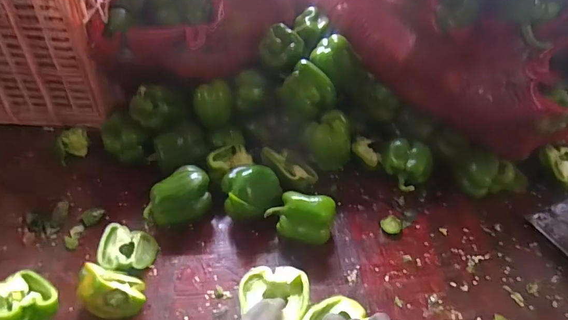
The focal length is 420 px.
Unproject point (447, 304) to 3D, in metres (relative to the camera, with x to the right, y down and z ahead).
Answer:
(0.225, 0.198, 0.559)

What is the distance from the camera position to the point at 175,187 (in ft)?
2.016

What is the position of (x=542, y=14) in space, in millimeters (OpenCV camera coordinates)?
(377, -211, 613)

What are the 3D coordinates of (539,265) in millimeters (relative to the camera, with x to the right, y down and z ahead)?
(385, 158, 612)

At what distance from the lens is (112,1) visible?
688mm

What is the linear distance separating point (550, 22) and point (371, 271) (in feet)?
1.476

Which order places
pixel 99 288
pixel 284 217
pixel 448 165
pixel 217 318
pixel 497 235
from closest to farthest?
pixel 99 288
pixel 217 318
pixel 284 217
pixel 497 235
pixel 448 165

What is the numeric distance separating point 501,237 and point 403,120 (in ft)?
0.849

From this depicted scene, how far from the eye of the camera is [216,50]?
739 mm

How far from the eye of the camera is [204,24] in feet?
2.288

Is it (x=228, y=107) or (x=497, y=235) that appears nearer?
(x=497, y=235)

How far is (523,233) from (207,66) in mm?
599

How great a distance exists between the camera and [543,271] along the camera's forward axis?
0.601 meters

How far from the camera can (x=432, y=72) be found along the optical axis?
639 millimetres

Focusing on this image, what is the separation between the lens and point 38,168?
0.739m

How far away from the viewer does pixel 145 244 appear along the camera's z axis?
1.956 feet

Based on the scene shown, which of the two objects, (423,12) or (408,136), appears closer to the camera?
(423,12)

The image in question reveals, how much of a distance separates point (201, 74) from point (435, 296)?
533mm

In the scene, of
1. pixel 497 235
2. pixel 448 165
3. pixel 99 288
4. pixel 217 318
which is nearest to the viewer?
pixel 99 288

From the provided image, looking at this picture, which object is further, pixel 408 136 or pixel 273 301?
pixel 408 136

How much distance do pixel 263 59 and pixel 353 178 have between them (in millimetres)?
262

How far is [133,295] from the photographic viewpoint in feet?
1.615

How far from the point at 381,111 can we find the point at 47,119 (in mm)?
626
